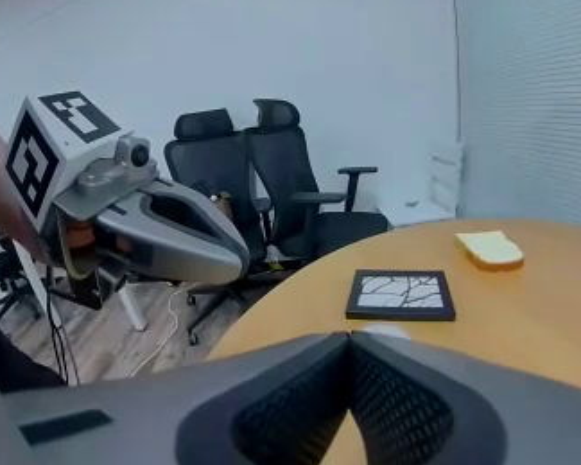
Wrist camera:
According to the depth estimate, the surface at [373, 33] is 4.4 feet from the camera.
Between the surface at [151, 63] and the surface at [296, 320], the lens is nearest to the surface at [296, 320].
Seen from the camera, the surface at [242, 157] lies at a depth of 5.3 feet.
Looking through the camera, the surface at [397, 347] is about 0.3 feet away.
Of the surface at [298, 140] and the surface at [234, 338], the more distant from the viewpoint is the surface at [298, 140].
